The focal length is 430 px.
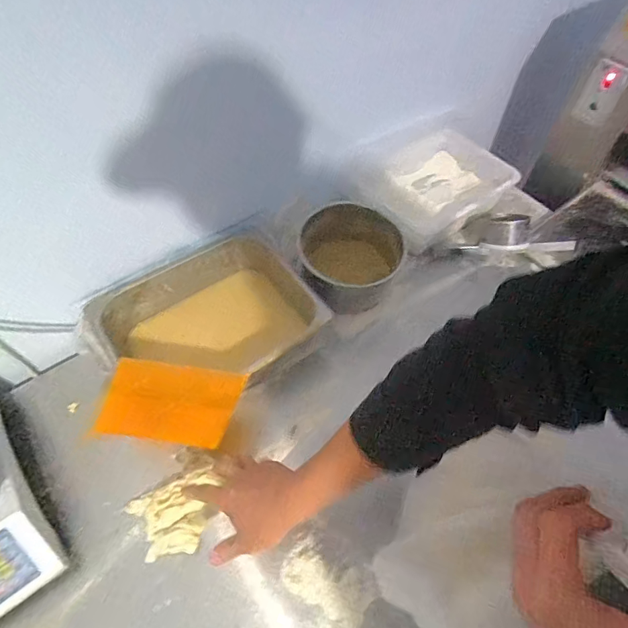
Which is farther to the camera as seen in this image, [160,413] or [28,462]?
[28,462]

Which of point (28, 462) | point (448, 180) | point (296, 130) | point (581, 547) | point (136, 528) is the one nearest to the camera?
point (581, 547)

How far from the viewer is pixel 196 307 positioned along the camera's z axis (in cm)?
81.2

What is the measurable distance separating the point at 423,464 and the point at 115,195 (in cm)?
61.4

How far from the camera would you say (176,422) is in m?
0.603

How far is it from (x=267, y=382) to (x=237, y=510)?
0.858ft

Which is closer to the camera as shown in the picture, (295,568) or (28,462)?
(295,568)

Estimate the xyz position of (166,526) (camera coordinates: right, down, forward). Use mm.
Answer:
(-204, 293, 618)

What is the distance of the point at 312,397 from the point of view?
0.739 meters

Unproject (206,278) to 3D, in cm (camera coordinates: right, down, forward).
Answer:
(-20.2, -6.9, 81.6)

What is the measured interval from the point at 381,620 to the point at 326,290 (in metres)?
0.508

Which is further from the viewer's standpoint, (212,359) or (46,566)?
(212,359)

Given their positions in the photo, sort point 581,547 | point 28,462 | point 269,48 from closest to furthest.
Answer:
point 581,547 → point 269,48 → point 28,462

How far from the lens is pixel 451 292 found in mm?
867

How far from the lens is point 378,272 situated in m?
0.868

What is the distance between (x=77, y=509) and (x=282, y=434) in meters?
0.311

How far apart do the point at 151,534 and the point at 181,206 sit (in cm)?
52.1

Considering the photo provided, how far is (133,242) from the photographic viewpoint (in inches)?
29.35

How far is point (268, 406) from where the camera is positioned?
0.722m

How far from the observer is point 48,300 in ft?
2.322

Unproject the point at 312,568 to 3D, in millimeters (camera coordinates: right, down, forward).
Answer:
(-1, 344, 598)

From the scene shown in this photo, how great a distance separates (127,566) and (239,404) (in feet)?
0.843

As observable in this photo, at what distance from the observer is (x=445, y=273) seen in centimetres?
87.1
